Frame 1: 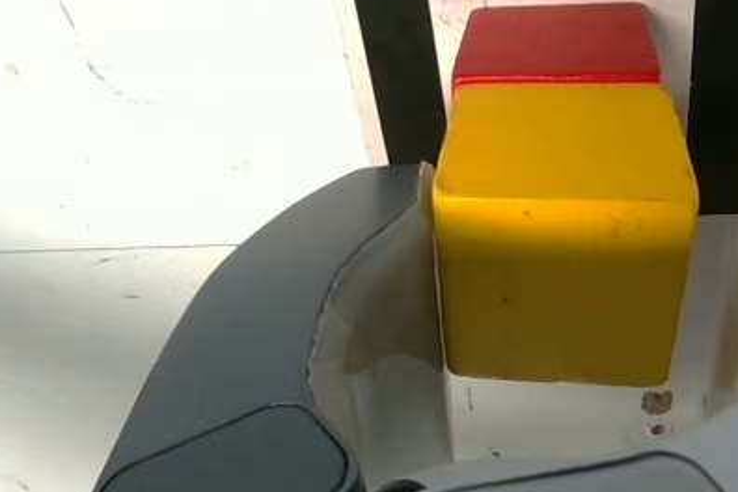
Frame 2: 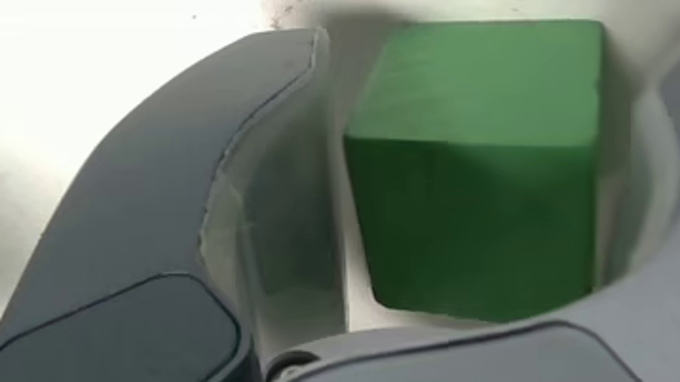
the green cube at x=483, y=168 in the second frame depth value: 0.115 m
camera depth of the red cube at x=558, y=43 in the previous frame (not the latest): 0.150 m
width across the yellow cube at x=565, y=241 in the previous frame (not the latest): 0.037 m
